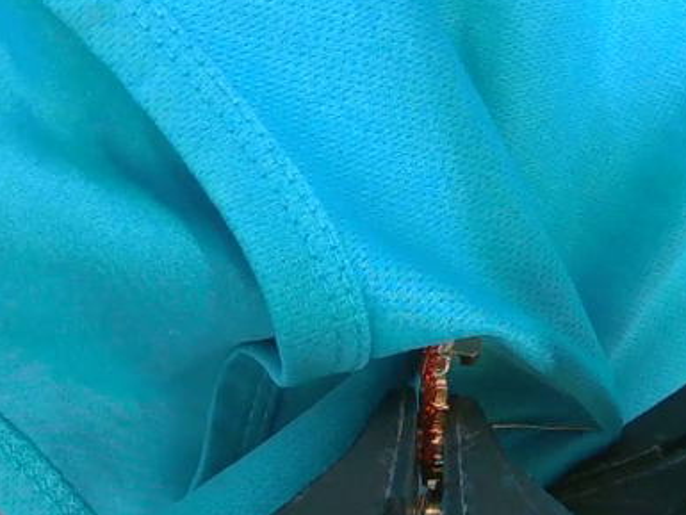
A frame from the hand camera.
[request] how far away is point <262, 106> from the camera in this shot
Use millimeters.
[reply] I'd estimate 133 millimeters.
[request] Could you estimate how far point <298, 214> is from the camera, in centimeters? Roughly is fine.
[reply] About 13 centimeters.
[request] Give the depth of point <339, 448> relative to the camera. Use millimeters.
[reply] I'd say 143 millimeters.
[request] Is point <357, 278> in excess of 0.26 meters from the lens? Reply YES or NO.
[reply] NO
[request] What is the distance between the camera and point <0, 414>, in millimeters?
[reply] 153 millimeters or so.
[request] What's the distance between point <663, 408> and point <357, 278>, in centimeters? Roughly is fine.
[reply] About 6 centimeters, straight-line.
